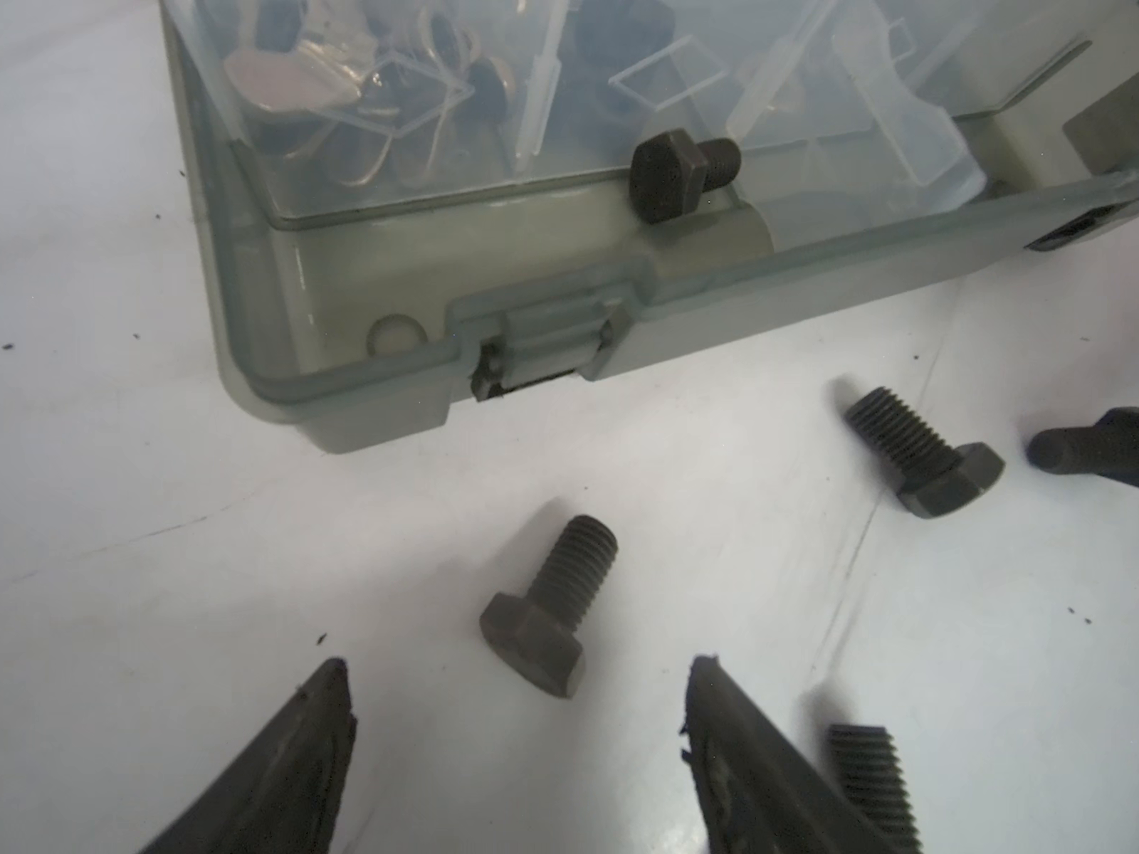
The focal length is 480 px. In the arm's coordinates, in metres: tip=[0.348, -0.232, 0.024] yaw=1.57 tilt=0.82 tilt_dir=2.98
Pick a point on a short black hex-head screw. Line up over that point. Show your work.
Short black hex-head screw: at (542, 605)
Where the gripper would land: (503, 677)
Gap right in the image ~ 0.006 m
Gap up in the image ~ 0.015 m
Image right, in the arm's axes = (cos(yaw), sin(yaw)) = (cos(1.57), sin(1.57)) = (0.001, 1.000)
Image up, in the arm's axes = (-sin(yaw), cos(yaw)) = (-1.000, 0.001)
Move = gap right * image right + gap up * image up = 0.006 * (0.001, 1.000) + 0.015 * (-1.000, 0.001) = (-0.015, 0.006) m
New position = tip + move = (0.348, -0.232) + (-0.015, 0.006) = (0.333, -0.226) m
Length of the move = sqrt((-0.015)**2 + 0.006**2) = 0.016 m
Lined up before the move (within 0.02 m)? 0.016 < 0.02, so yes
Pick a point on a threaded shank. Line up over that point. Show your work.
Threaded shank: at (871, 783)
Where the gripper would land: (503, 677)
Gap right in the image ~ 0.081 m
Gap up in the image ~ -0.021 m
Image right, in the arm's axes = (cos(yaw), sin(yaw)) = (cos(1.57), sin(1.57)) = (0.001, 1.000)
Image up, in the arm's axes = (-sin(yaw), cos(yaw)) = (-1.000, 0.001)
Move = gap right * image right + gap up * image up = 0.081 * (0.001, 1.000) + (-0.021) * (-1.000, 0.001) = (0.021, 0.081) m
New position = tip + move = (0.348, -0.232) + (0.021, 0.081) = (0.369, -0.151) m
Length of the move = sqrt(0.021**2 + 0.081**2) = 0.084 m
Lined up before the move (within 0.02 m)? 0.084 >= 0.02, so no
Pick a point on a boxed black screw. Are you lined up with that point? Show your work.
Boxed black screw: at (679, 169)
Where the gripper would land: (503, 677)
Gap right in the image ~ 0.046 m
Gap up in the image ~ 0.122 m
Image right, in the arm's axes = (cos(yaw), sin(yaw)) = (cos(1.57), sin(1.57)) = (0.001, 1.000)
Image up, in the arm's axes = (-sin(yaw), cos(yaw)) = (-1.000, 0.001)
Move = gap right * image right + gap up * image up = 0.046 * (0.001, 1.000) + 0.122 * (-1.000, 0.001) = (-0.122, 0.046) m
New position = tip + move = (0.348, -0.232) + (-0.122, 0.046) = (0.226, -0.186) m
Length of the move = sqrt((-0.122)**2 + 0.046**2) = 0.130 m
Lined up (within 0.02 m)? 0.130 >= 0.02, so no
